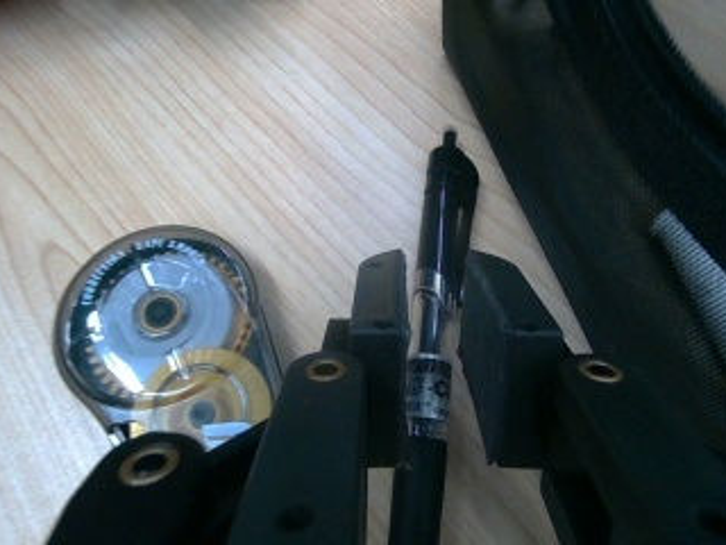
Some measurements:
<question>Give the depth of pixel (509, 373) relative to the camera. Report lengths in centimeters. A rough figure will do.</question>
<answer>Approximately 8 centimeters.</answer>
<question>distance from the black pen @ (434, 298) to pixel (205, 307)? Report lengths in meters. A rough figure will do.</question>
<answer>Approximately 0.06 meters.</answer>
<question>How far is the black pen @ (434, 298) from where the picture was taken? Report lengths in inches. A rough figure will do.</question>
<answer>Somewhere near 4 inches.</answer>
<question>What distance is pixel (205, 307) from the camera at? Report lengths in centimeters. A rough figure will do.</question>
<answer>Roughly 12 centimeters from the viewpoint.</answer>
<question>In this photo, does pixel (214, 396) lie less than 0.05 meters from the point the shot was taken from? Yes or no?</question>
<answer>No.</answer>
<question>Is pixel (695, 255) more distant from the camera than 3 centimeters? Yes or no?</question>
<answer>Yes.</answer>
